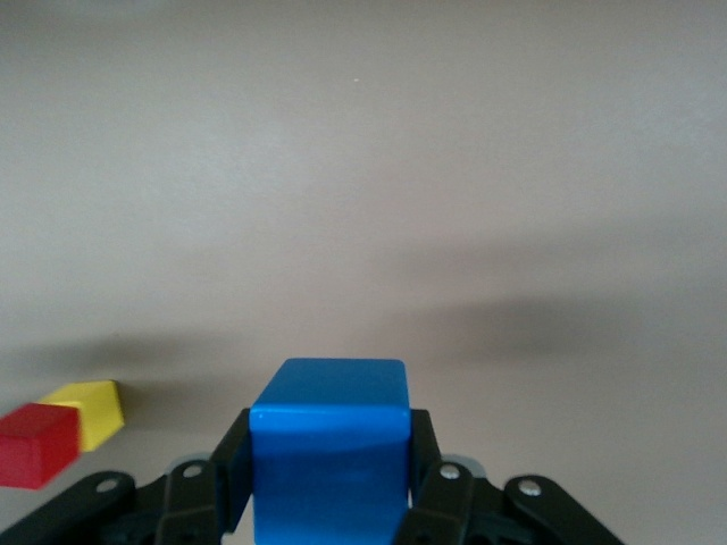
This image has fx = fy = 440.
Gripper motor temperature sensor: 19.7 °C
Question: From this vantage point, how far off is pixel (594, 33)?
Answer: 35.7 cm

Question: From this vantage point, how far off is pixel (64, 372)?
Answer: 44.0 cm

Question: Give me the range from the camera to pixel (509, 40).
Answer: 36.2 cm

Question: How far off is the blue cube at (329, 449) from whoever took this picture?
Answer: 13.4 cm

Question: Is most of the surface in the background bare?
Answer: Yes, most of the pale surface is empty.

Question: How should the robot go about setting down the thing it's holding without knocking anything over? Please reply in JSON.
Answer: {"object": "blue block", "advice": ["keep a steady grip while moving", "choose a clear patch of the surface away from other objects", "lower it slowly until it rests flat", "open the fingers gently before backing away"]}

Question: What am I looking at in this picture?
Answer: A black robot gripper holds a blue block over a plain pale surface, with a red block and a yellow block off to the left.

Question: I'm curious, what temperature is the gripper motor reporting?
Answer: The gripper motor is reporting 19.7 °C.

